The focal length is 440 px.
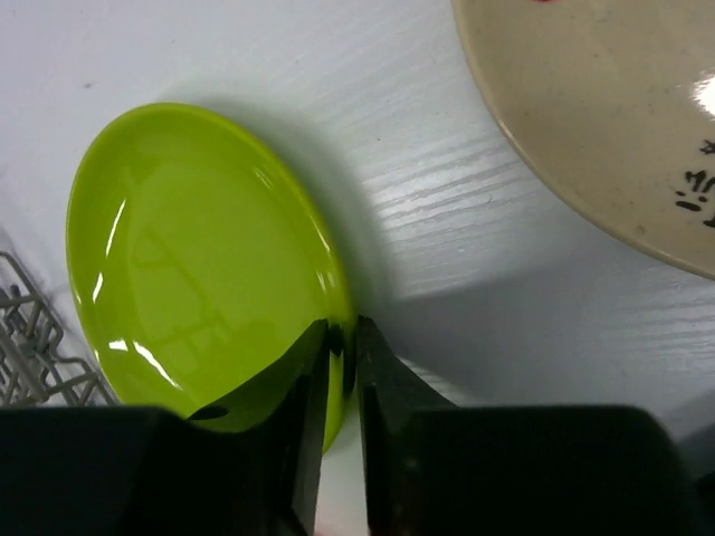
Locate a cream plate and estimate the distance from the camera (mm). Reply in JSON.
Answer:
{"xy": [592, 112], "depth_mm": 99}

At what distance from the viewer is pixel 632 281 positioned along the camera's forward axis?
107 mm

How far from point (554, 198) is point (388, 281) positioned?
0.054 m

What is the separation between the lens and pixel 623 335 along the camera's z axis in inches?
4.37

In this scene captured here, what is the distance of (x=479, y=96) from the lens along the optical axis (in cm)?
11.4

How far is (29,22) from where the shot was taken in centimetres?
19.9

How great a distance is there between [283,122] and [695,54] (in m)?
0.110

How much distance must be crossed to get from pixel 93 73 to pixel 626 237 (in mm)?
209

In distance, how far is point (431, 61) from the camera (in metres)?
0.118

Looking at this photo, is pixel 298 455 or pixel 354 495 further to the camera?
pixel 354 495

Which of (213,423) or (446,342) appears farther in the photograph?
(446,342)

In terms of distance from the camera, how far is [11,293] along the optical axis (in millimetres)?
265

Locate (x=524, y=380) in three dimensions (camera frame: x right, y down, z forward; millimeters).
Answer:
(47, 31, 126)

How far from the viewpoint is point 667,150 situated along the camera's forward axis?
9.4 centimetres

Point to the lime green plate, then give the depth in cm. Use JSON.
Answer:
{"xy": [202, 257], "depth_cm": 17.4}

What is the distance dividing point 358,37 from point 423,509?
12.6cm

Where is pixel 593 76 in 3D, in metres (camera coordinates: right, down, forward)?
(0.052, -0.044, 0.098)

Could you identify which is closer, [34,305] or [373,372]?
[373,372]

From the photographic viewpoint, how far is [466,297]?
0.129 meters
